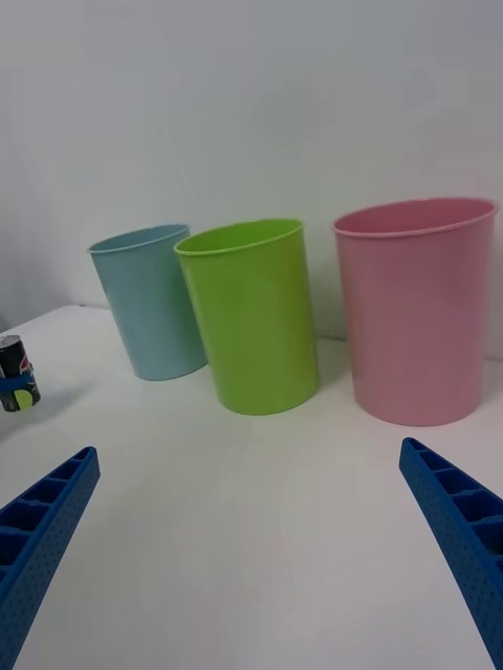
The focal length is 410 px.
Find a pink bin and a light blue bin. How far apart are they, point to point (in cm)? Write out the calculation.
Pink bin: at (419, 314), depth ~ 37.9 cm
Light blue bin: at (152, 304), depth ~ 60.1 cm
Difference across the image ~ 29.8 cm
Depth difference = 60.1 - 37.9 = 22.2 cm
Distance = sqrt(difference across the image**2 + depth difference**2) = sqrt(29.8**2 + 22.2**2) = 37.2 cm
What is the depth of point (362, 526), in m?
0.359
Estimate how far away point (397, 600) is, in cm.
30.1
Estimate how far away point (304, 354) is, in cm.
51.1
